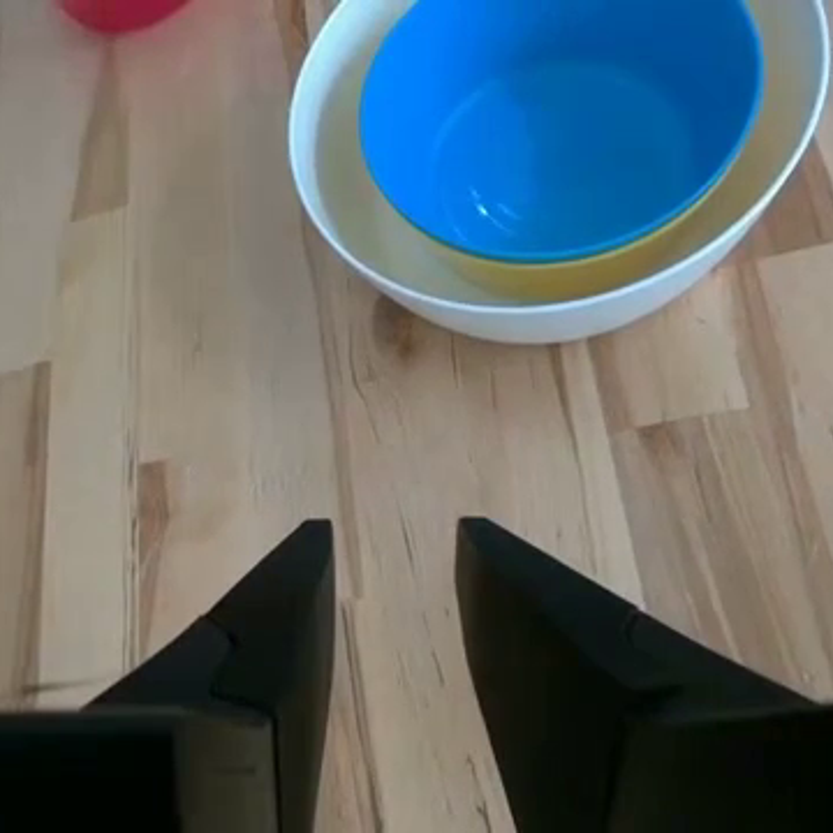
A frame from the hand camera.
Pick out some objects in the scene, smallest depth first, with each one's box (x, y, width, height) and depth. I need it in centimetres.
yellow bowl: [414, 176, 310, 125]; 21.2 cm
white bowl: [289, 0, 542, 345]; 24.9 cm
blue bowl: [359, 0, 405, 264]; 27.4 cm

